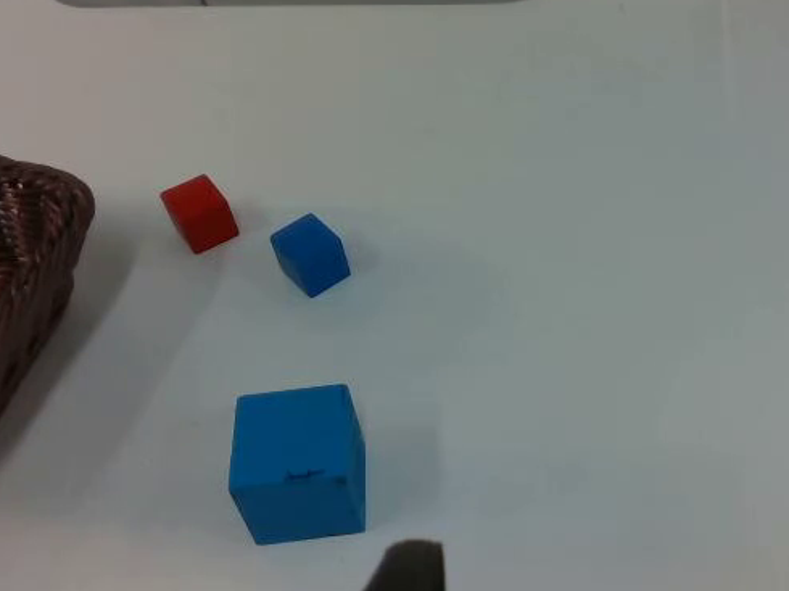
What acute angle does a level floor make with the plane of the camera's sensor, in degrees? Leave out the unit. 44
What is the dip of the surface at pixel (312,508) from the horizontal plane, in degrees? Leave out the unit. 90
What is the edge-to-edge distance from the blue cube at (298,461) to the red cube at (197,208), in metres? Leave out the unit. 0.158
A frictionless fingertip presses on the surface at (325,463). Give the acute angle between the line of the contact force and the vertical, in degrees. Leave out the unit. 2
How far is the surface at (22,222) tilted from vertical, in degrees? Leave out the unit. 63
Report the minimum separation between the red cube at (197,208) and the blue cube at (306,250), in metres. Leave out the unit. 0.045
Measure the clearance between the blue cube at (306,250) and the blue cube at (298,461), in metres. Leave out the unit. 0.103
